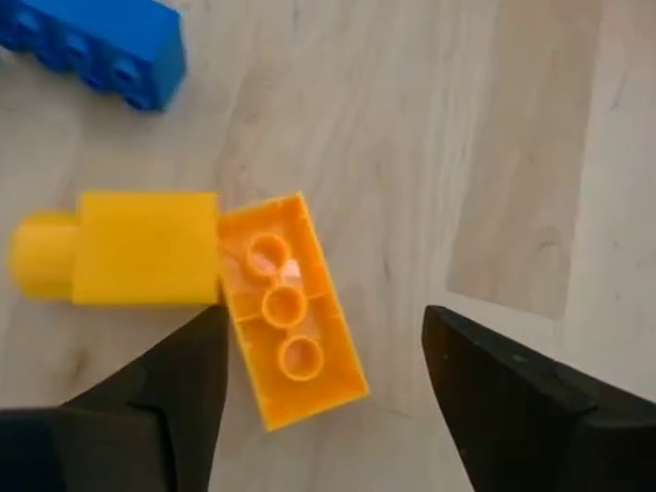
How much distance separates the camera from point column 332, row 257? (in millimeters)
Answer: 156mm.
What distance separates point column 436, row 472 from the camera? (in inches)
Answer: 5.9in.
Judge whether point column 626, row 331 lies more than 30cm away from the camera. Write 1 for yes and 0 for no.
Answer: 0
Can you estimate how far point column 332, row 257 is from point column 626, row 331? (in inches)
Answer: 4.6in.
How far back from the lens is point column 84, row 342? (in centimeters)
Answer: 13.1cm.
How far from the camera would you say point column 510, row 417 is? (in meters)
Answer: 0.075m.
